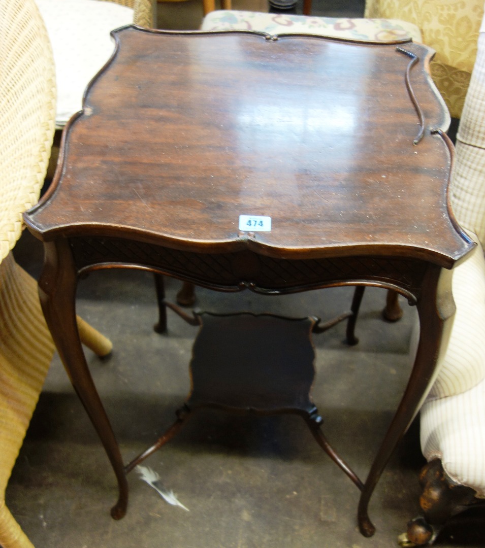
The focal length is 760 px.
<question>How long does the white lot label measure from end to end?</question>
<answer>35 mm.</answer>
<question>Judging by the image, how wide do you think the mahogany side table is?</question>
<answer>482 mm.</answer>
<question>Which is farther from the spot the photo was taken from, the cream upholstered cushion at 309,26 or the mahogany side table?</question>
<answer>The cream upholstered cushion.</answer>
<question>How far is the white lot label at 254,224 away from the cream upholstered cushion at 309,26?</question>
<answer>781 mm.</answer>
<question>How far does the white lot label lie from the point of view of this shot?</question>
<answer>862 mm.</answer>
